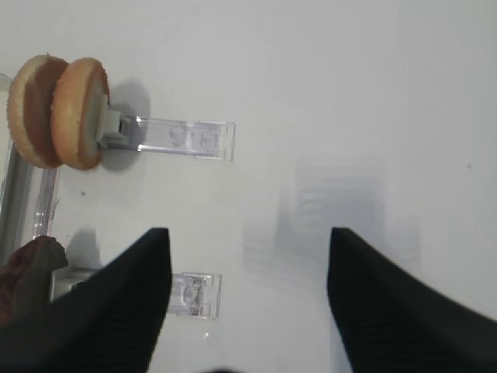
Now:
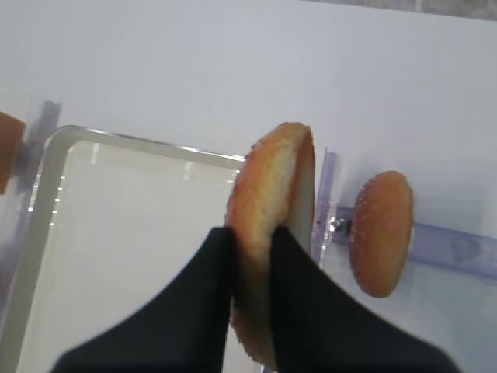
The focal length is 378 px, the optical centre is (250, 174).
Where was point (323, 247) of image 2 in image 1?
hidden
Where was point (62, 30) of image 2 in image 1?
out of view
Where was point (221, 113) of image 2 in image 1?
out of view
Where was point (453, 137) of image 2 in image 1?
[169, 45]
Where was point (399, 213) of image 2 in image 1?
[70, 81]
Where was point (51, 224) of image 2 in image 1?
out of view
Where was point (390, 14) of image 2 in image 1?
out of view
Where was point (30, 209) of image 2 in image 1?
out of view
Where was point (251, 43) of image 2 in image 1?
out of view
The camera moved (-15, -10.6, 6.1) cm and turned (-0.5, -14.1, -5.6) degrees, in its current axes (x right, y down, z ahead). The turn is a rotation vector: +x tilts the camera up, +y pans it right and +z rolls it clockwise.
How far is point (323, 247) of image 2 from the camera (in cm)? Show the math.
Match in image 1: hidden, so can't triangulate
Depth by eye ≈ 34.3 cm
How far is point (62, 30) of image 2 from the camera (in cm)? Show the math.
Match in image 1: out of view, so can't triangulate
Depth by eye ≈ 42.9 cm
